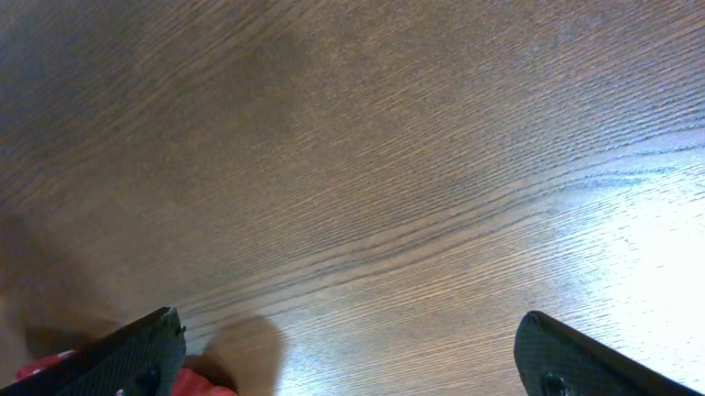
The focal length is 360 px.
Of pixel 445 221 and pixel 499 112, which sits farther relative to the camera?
pixel 445 221

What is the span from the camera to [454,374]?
261mm

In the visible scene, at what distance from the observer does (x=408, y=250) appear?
240 millimetres

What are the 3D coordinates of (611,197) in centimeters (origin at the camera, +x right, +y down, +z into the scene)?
(15.0, 0.0, 20.3)

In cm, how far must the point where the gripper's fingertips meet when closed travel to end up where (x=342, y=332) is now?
19.0

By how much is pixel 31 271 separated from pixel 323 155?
0.314 m

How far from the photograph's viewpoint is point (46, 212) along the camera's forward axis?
1.006ft

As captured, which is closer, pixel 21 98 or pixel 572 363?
pixel 572 363

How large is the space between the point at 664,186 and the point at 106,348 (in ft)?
0.843

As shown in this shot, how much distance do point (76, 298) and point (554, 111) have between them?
41.6cm

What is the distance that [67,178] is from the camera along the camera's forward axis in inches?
11.42

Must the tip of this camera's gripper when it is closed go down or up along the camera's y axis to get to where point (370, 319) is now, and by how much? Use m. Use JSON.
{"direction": "down", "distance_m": 0.056}

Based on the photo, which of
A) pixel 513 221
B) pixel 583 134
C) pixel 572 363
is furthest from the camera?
pixel 513 221

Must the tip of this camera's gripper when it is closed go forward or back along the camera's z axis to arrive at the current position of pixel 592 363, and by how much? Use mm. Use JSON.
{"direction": "back", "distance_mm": 27}

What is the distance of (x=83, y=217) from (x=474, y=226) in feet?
1.024

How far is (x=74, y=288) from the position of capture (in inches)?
12.85

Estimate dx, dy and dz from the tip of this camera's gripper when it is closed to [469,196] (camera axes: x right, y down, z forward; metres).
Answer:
(0.075, -0.035, 0.126)

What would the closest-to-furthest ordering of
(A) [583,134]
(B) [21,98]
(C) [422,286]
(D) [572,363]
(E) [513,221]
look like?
(D) [572,363] < (A) [583,134] < (E) [513,221] < (C) [422,286] < (B) [21,98]

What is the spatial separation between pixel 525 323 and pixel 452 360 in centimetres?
18.9

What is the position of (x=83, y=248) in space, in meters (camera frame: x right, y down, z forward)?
(-0.232, 0.045, 0.309)

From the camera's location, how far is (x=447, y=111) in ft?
0.687

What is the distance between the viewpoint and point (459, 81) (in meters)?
0.203

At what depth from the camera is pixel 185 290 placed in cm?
29.6

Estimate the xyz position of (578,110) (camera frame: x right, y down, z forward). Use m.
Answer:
(0.125, -0.047, 0.194)

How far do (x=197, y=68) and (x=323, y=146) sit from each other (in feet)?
0.326

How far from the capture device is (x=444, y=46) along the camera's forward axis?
20.0 cm
